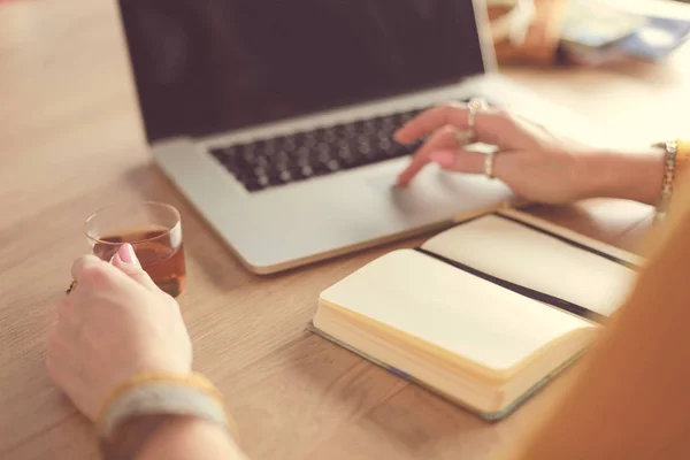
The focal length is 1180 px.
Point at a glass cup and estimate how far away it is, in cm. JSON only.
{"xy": [143, 238], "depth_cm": 82.6}
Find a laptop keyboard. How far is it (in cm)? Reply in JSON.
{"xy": [314, 151], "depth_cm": 99.9}
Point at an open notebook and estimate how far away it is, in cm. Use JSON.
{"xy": [481, 308], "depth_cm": 75.0}
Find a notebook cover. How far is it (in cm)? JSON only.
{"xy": [447, 396], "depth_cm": 71.2}
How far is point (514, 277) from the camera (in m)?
0.804
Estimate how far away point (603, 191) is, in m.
0.923
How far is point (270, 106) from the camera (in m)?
1.060
